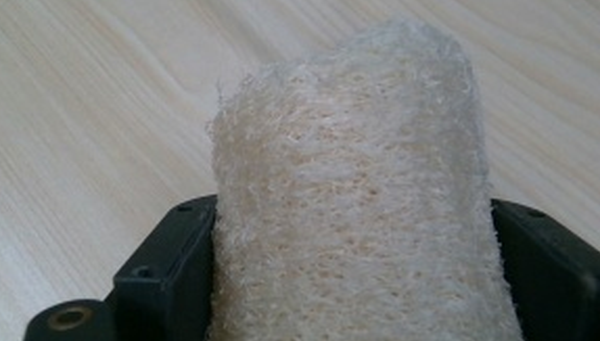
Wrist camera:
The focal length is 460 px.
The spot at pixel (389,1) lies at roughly 216 millimeters from the camera.
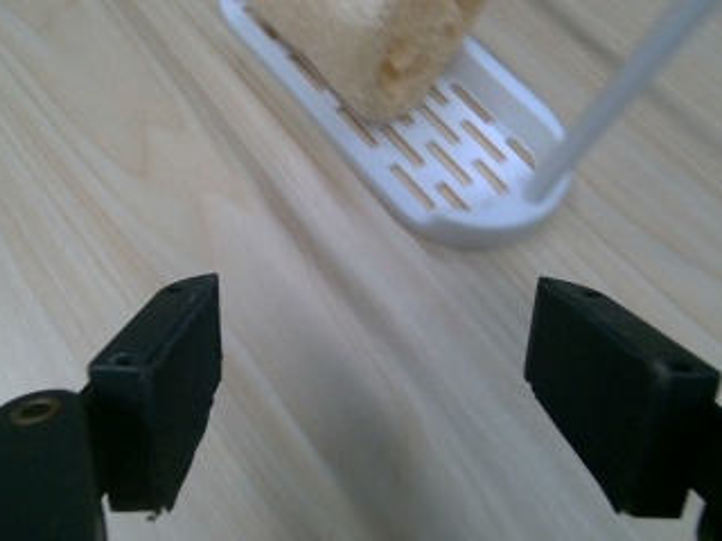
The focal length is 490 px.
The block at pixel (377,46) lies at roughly 147 millimeters from the camera.
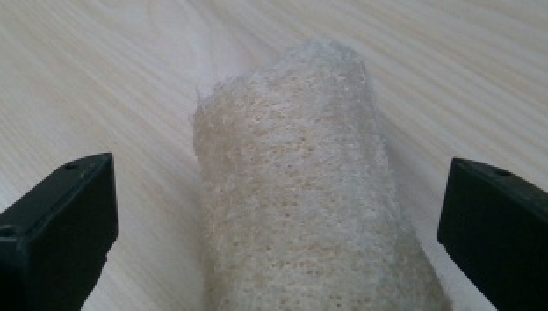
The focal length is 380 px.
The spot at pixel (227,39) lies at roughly 178 millimeters from the camera.
